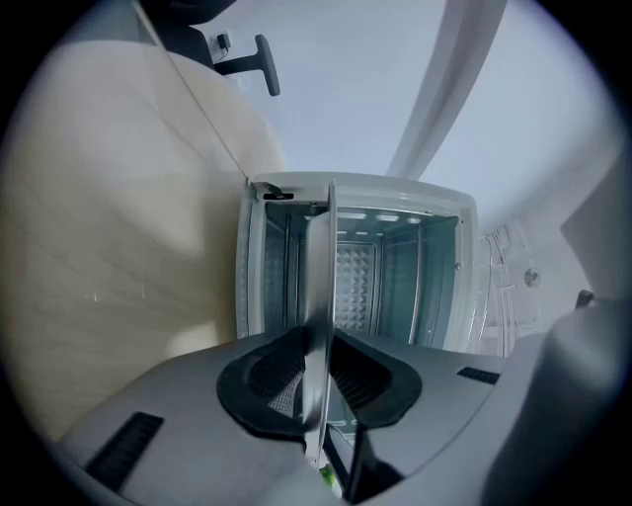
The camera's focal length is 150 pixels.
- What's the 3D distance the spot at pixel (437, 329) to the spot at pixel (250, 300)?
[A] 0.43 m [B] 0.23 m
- B
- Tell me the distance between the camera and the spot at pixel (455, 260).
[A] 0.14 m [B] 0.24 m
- A
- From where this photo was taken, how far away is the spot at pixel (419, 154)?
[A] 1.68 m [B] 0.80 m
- B
